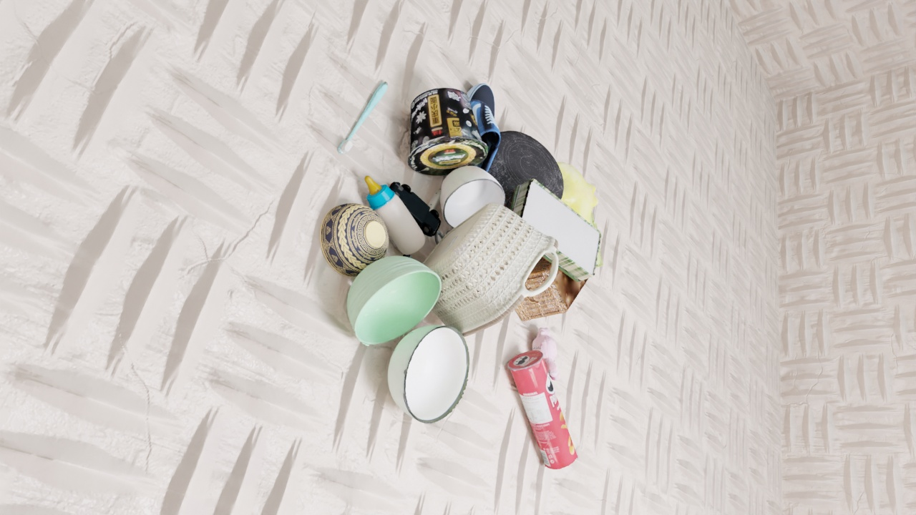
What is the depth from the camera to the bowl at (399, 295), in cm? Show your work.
Opposite edges: (346, 300), (437, 300)
Actual size across the view ≈ 13.7 cm
Size in the image = 437 − 346 = 91 px
Focal length ≈ 660 px
Depth = focal length × actual size / size in the image = 660 × 13.7 / 91 = 99.4 cm
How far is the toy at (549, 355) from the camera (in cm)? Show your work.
Opposite edges: (538, 329), (558, 379)
Actual size across the view ≈ 10.9 cm
Size in the image = √((558 − 538)² + (379 − 329)²) = 54 px
Depth = focal length × actual size / size in the image = 660 × 10.9 / 54 = 133.2 cm
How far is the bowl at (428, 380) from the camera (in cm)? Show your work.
Opposite edges: (428, 325), (428, 423)
Actual size across the view ≈ 15.4 cm
Size in the image = 423 − 325 = 98 px
Depth = focal length × actual size / size in the image = 660 × 15.4 / 98 = 103.7 cm
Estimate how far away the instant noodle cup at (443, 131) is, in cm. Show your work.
Opposite edges: (445, 88), (445, 175)
Actual size across the view ≈ 15.0 cm
Size in the image = 175 − 88 = 87 px
Depth = focal length × actual size / size in the image = 660 × 15.0 / 87 = 113.8 cm
